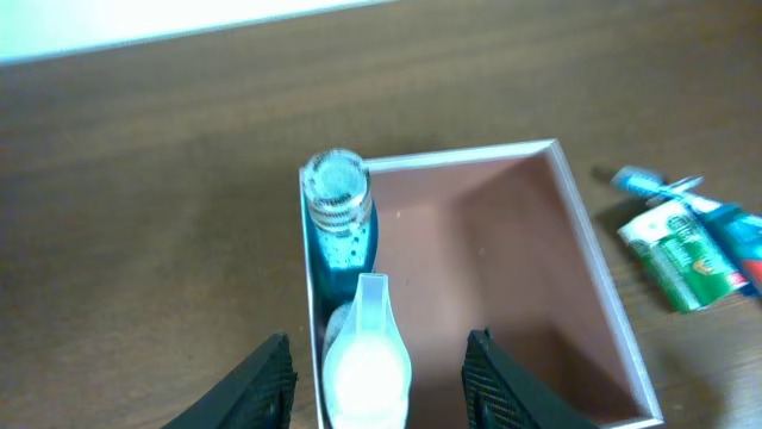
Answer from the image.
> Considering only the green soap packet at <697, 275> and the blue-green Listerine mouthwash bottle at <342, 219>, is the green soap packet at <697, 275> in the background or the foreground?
the background
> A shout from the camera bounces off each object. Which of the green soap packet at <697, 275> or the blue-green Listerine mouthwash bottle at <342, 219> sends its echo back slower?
the green soap packet
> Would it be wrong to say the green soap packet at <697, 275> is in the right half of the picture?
no
